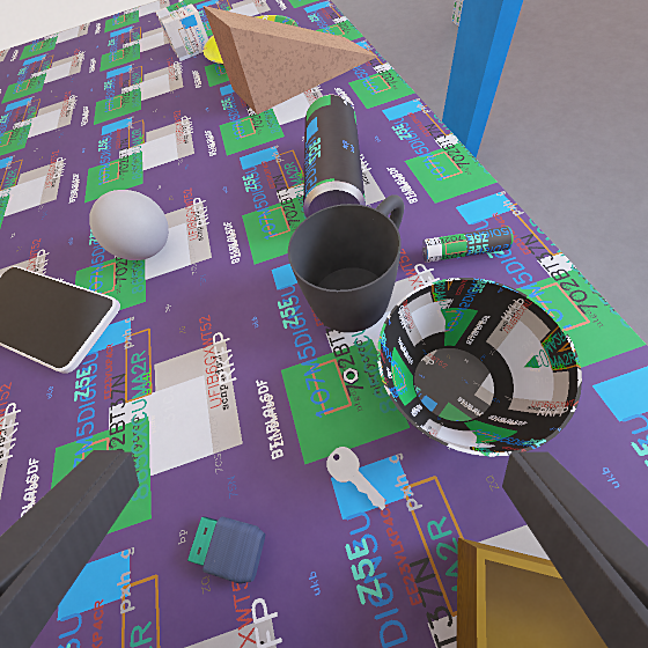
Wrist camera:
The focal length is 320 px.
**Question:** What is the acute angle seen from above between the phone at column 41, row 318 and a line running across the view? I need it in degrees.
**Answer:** 22

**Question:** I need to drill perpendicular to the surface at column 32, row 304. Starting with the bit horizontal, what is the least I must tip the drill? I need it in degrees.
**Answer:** 90

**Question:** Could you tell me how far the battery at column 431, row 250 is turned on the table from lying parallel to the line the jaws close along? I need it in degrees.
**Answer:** 5

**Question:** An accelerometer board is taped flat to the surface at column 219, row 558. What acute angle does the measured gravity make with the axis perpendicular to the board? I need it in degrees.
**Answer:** 0

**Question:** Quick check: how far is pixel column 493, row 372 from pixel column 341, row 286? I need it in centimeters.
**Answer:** 12.7

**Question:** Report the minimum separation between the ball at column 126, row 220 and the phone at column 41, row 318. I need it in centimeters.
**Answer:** 3.6

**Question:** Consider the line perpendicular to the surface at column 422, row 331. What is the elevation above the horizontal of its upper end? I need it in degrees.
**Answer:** 30

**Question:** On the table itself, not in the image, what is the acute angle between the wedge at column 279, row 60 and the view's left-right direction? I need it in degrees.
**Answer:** 31

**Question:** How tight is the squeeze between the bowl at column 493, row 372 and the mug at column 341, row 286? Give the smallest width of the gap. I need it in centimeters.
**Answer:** 1.4

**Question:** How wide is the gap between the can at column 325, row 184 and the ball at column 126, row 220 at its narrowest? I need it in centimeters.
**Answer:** 13.0

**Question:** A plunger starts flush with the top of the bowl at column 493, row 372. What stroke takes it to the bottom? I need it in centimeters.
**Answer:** 4.9

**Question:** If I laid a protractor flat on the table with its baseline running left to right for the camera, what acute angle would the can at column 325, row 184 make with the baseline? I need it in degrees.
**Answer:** 89

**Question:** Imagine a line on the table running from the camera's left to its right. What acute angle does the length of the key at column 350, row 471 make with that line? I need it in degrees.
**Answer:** 46

